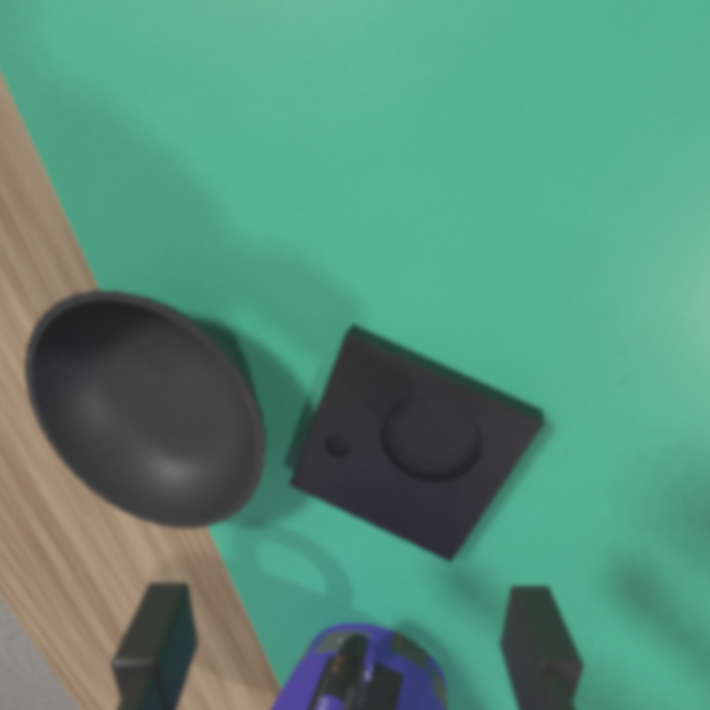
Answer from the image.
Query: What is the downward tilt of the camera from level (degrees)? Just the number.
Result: 63
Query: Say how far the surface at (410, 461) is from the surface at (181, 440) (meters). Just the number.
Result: 0.091
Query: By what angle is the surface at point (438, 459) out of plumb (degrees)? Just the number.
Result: 90
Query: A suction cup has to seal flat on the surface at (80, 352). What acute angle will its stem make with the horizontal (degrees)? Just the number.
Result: 44
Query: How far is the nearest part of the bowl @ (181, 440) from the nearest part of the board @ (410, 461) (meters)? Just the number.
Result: 0.013
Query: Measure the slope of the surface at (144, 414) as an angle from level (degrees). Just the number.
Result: 1
